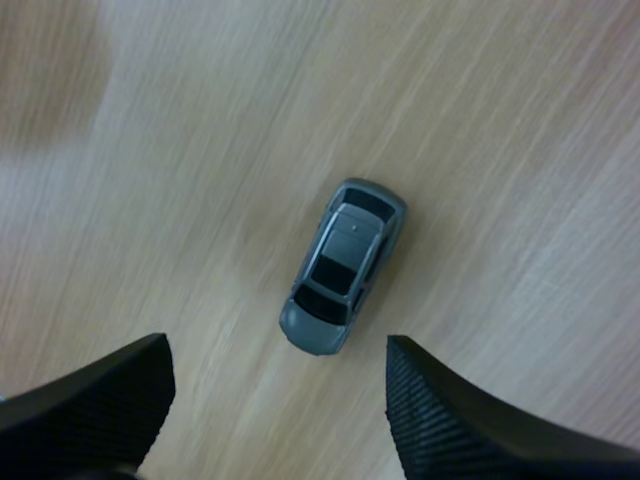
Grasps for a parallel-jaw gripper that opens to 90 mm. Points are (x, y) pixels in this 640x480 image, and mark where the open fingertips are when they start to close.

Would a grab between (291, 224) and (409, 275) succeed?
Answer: Yes

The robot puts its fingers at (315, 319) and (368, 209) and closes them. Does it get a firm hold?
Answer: No

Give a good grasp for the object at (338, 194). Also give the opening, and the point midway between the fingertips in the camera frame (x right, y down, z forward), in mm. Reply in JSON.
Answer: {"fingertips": [[283, 240], [399, 293]], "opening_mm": 50, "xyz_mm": [7, 9, 150]}

